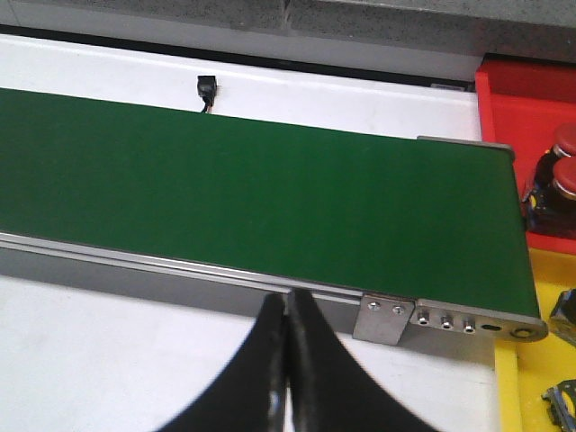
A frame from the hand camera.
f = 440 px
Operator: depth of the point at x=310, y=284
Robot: approximately 29.0 centimeters
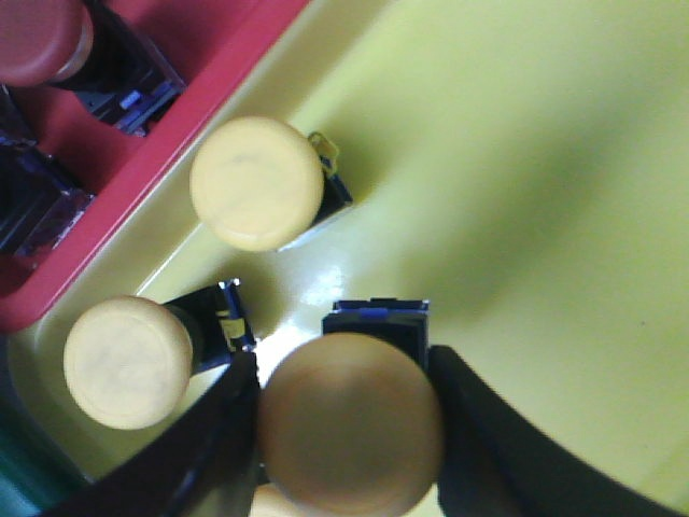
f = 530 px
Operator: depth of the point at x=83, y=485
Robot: approximately 18.0 centimeters
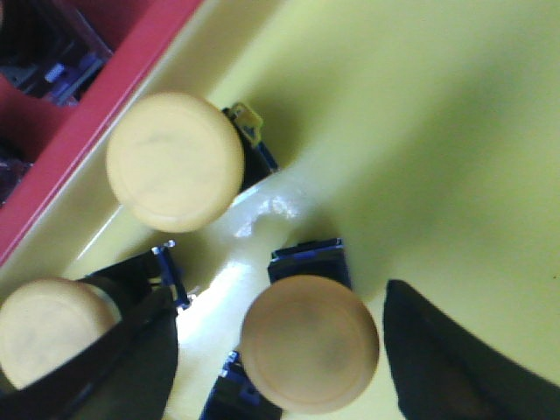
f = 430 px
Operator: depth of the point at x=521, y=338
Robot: approximately 18.1 centimeters
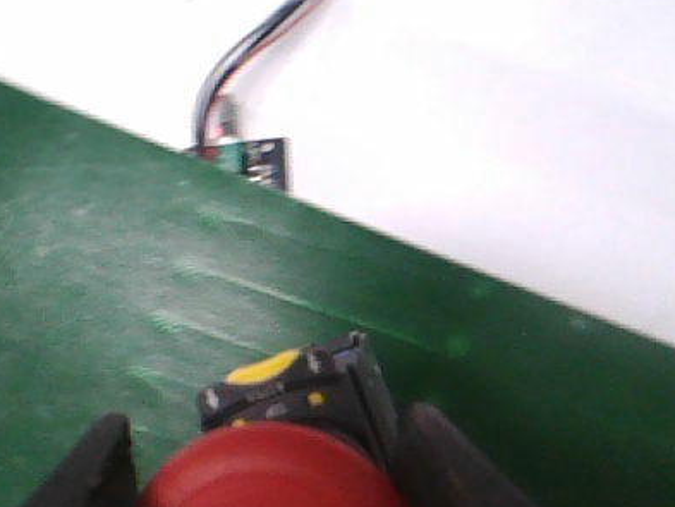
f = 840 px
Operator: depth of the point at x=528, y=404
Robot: approximately 21.6 centimeters
